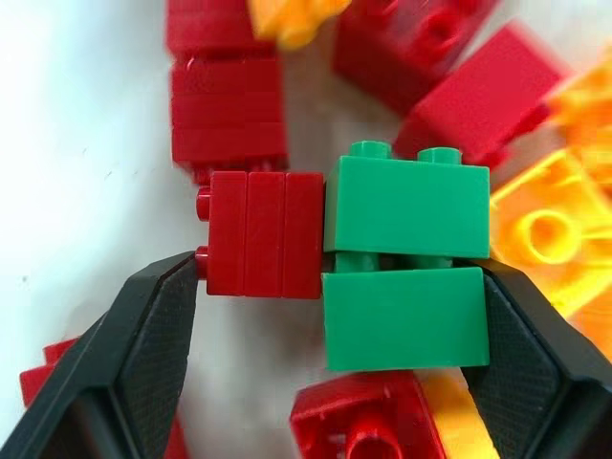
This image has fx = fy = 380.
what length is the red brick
3.0 cm
